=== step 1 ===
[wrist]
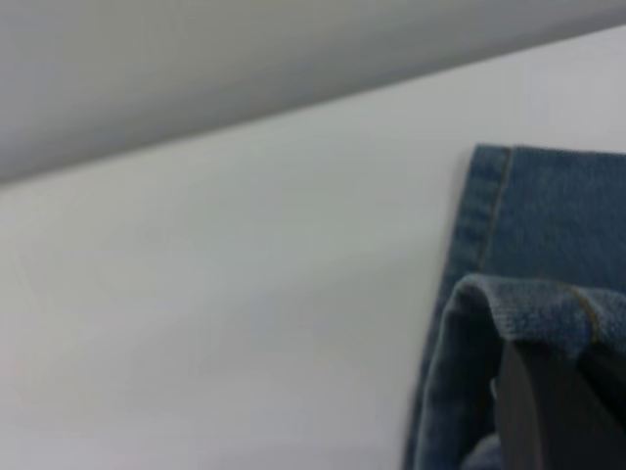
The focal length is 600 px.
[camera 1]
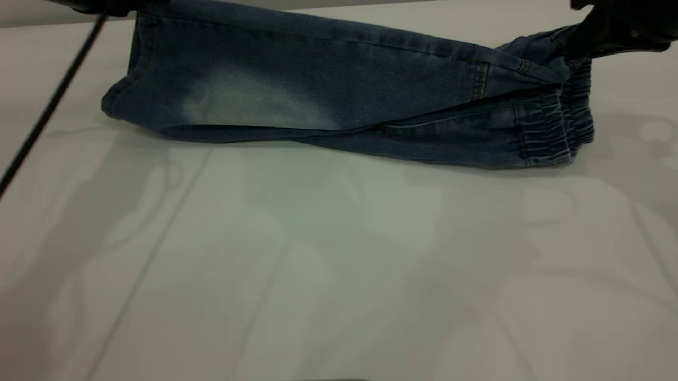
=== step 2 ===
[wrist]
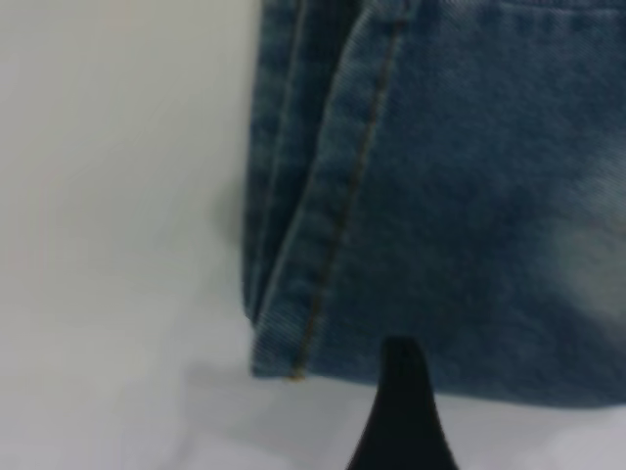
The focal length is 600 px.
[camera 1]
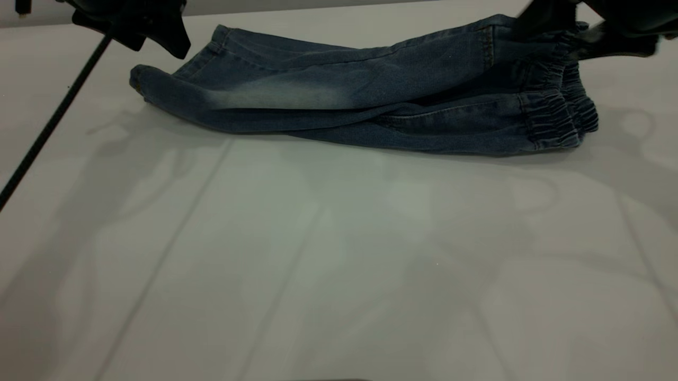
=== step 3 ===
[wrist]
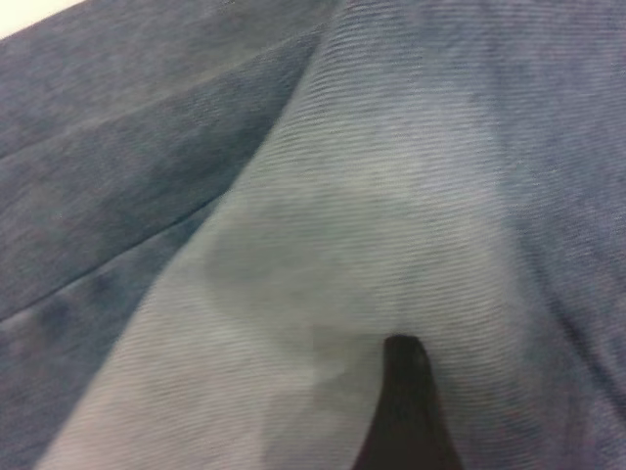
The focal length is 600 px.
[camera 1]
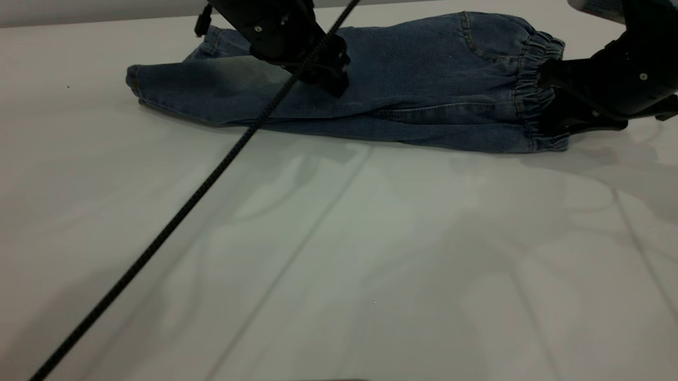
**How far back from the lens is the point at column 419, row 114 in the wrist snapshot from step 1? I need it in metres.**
0.264 m or so.

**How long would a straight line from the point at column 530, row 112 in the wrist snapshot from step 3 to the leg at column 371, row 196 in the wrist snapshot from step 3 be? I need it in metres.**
0.036 m or so.

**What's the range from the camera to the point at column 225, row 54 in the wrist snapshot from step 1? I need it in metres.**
It's about 0.312 m away.

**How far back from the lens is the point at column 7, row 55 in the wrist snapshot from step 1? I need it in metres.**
Roughly 0.306 m.

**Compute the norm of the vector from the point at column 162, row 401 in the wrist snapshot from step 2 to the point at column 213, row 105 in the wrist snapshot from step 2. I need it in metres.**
Just about 0.098 m.

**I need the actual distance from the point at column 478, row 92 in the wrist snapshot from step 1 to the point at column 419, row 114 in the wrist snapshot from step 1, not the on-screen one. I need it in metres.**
Looks like 0.028 m.

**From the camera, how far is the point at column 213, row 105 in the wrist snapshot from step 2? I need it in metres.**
The depth is 0.201 m.

